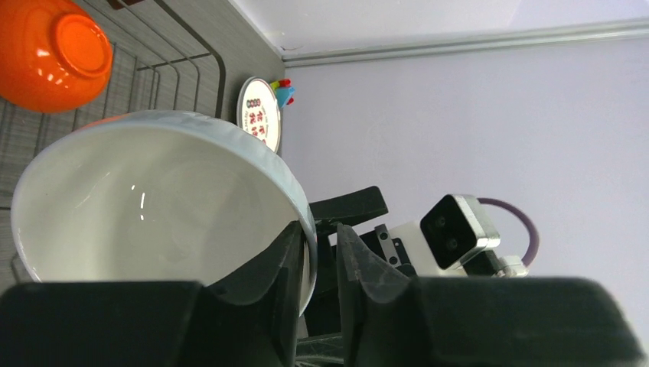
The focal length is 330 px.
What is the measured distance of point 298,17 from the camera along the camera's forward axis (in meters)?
0.762

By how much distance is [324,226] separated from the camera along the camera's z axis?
23.3cm

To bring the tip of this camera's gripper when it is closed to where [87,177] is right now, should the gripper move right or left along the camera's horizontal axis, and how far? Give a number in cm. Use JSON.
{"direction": "left", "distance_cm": 10.4}

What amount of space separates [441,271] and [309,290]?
0.398ft

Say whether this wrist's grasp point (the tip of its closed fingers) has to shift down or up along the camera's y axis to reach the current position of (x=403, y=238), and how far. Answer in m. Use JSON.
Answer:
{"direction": "down", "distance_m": 0.024}

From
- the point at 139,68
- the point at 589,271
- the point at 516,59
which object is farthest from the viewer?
the point at 516,59

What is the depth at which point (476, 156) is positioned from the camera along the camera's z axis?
0.827 m

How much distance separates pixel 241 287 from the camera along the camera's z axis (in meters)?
0.076

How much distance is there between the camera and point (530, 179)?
79.1 cm

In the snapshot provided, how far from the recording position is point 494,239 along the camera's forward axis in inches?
8.46

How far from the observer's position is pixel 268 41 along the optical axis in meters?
0.849

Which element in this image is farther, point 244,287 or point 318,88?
point 318,88

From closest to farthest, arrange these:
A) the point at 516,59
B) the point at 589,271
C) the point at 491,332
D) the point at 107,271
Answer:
the point at 491,332 → the point at 107,271 → the point at 589,271 → the point at 516,59

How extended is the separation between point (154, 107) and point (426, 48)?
691 mm

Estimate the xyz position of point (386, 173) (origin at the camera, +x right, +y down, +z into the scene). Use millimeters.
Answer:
(166, -28, 885)

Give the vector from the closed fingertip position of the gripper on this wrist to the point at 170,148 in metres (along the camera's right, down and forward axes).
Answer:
(-0.072, -0.036, 0.011)

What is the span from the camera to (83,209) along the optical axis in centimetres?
15.7

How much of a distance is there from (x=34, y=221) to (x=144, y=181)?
0.047 m

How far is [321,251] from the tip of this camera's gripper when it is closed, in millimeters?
103

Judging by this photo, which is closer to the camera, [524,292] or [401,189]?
[524,292]

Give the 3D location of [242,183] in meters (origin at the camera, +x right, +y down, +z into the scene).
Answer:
(-0.044, 0.000, 0.177)

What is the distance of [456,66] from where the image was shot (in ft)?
2.812

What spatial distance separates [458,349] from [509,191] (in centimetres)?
88.4

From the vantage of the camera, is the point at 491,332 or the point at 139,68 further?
the point at 139,68

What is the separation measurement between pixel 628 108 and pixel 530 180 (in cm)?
25.9

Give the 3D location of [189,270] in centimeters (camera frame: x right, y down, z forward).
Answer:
(-7.9, 5.0, 19.3)

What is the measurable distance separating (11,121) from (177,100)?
0.235 m
